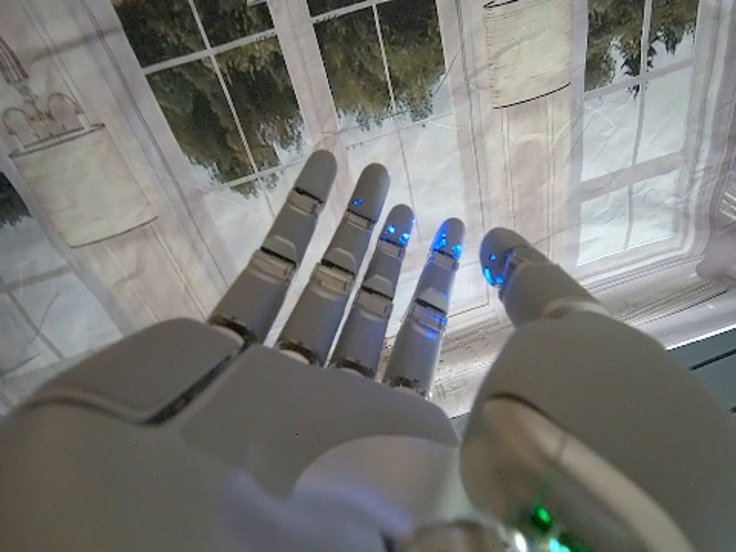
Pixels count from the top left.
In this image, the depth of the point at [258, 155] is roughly 44.7cm.
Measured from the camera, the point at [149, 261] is 47.8cm away.
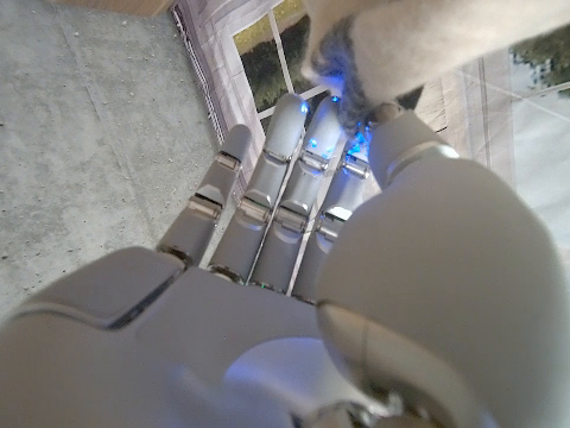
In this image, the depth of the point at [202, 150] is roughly 61.3cm.
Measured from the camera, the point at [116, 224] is 46.8cm away.
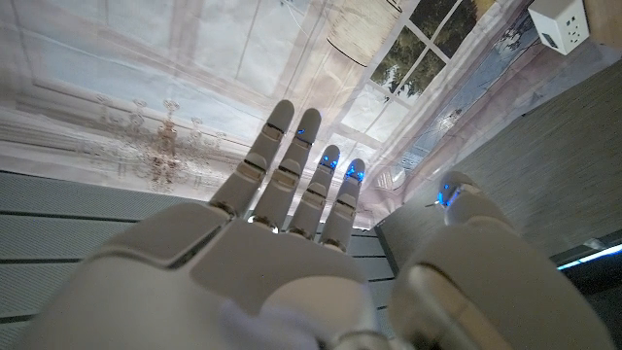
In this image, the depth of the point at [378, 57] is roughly 46.9cm.
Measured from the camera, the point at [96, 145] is 46.6cm away.
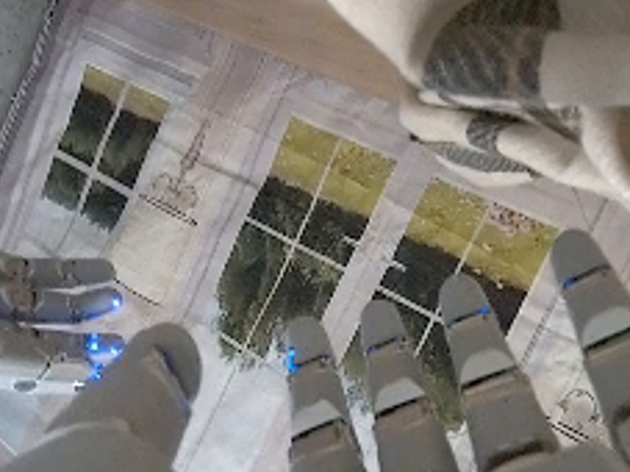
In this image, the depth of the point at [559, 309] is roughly 58.0cm.
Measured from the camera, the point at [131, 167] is 88.4cm away.
